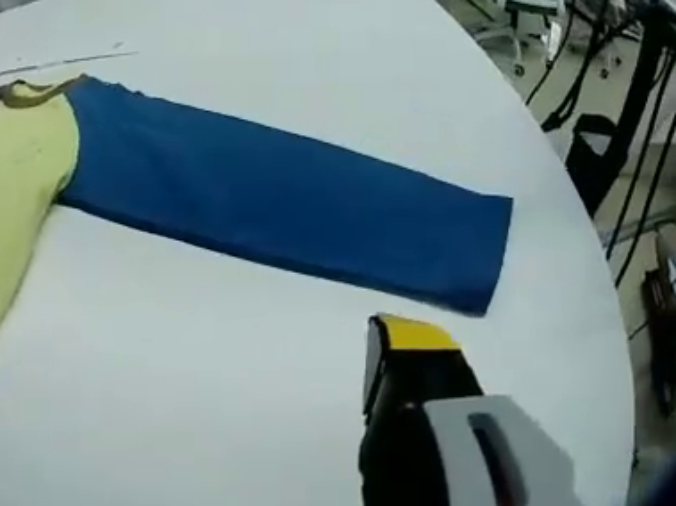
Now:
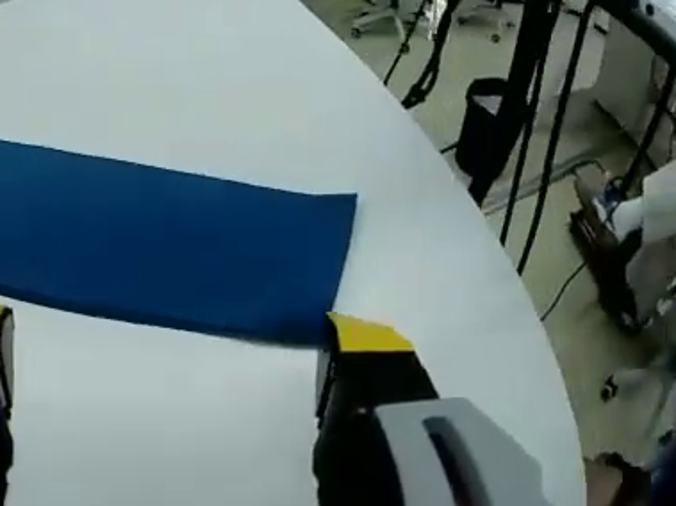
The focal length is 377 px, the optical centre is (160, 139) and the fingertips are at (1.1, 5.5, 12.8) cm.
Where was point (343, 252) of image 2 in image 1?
[502, 247]
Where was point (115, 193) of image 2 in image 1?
[310, 167]
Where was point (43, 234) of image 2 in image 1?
[246, 197]
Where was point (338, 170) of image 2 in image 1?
[486, 174]
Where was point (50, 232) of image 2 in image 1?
[254, 196]
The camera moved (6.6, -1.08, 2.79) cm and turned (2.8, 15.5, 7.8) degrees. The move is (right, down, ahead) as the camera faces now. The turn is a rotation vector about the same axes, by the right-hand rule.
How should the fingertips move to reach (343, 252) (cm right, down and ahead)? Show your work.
Same point in image 1: (502, 247)
Lens distortion: too large to triangulate
Depth by eye ≈ 15.5 cm
Right of the camera ≈ 8.5 cm
Down from the camera ≈ 5.2 cm
From the fingertips = (right, down, depth) − fingertips = (8.5, 5.2, 15.5) − (1.1, 5.5, 12.8) = (7.4, -0.3, 2.7) cm
Between the fingers? no
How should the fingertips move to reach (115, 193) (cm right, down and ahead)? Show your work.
Same point in image 1: (310, 167)
Lens distortion: too large to triangulate
Depth by eye ≈ 22.6 cm
Right of the camera = (x − centre x) × depth ÷ focal length = (115 − 160) × 22.6 ÷ 377 = -2.7 cm
Down from the camera = (y − centre y) × depth ÷ focal length = (193 − 139) × 22.6 ÷ 377 = 3.2 cm
From the fingertips = (right, down, depth) − fingertips = (-2.7, 3.2, 22.6) − (1.1, 5.5, 12.8) = (-3.8, -2.3, 9.8) cm
Between the fingers? no
